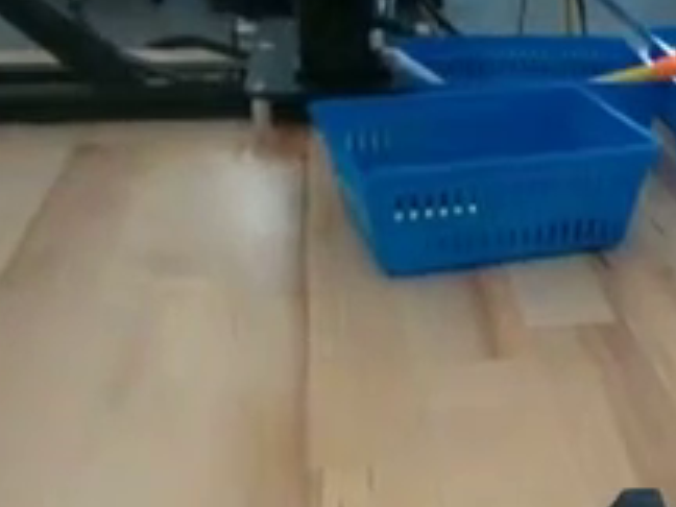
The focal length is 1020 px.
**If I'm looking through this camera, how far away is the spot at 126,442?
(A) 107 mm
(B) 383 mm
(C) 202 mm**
B

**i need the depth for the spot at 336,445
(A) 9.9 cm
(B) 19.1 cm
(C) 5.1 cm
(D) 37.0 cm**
D

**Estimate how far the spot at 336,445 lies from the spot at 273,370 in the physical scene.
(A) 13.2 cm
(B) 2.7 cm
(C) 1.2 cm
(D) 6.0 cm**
D

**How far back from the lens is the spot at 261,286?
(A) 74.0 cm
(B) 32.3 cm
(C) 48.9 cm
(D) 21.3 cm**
C

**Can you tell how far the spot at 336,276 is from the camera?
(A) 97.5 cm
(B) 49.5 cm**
B

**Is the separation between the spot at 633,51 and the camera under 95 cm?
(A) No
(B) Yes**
B

